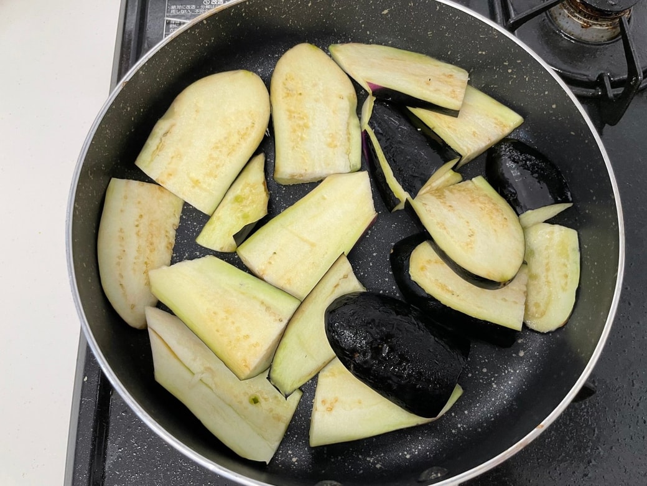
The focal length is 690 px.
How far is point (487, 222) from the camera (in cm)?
35.6
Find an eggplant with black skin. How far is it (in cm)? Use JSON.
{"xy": [397, 350], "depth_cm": 32.9}
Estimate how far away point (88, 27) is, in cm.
42.7
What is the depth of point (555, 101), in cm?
36.8
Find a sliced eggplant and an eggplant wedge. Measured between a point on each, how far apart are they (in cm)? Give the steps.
Sliced eggplant: at (218, 390), depth ≈ 34.2 cm
Eggplant wedge: at (358, 409), depth ≈ 34.5 cm
Gap in the image plane ≈ 7.0 cm
Depth gap = 34.5 − 34.2 = 0.3 cm
Distance = √(gap in the image plane² + depth gap²) = √(7.0² + 0.3²) = 7.0 cm
